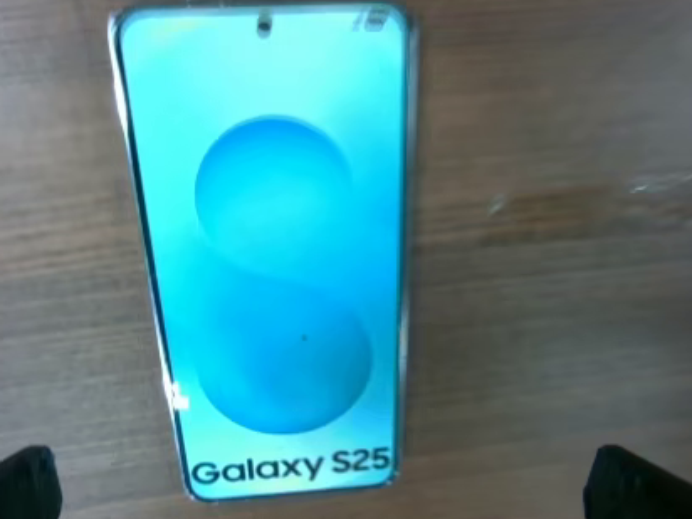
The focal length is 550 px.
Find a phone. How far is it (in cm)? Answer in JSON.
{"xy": [264, 88], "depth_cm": 12.9}
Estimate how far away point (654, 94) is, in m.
0.149
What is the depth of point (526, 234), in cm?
16.1
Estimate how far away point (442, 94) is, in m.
0.142
